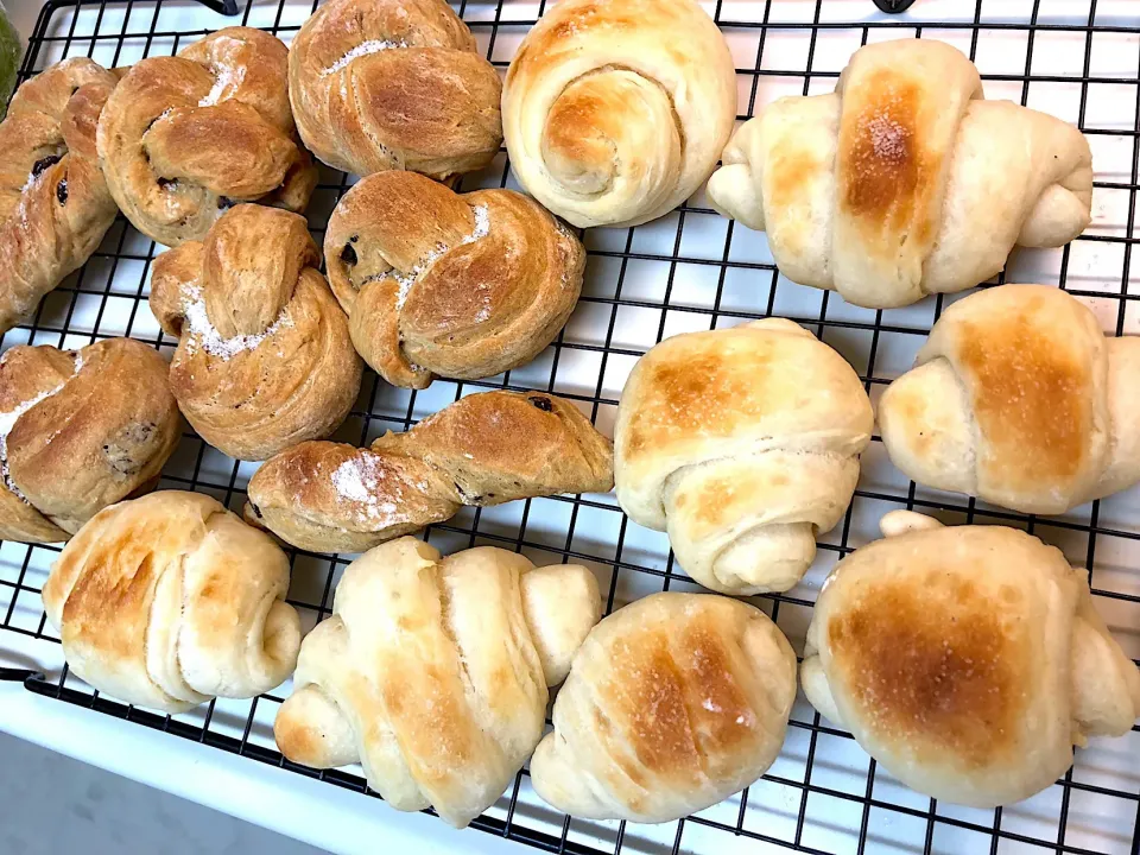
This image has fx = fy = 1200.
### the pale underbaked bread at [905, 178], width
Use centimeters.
About 7.7 cm.

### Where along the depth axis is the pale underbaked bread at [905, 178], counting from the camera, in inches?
About 13.7 in.

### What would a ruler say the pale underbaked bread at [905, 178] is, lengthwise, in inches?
About 4.4 in.

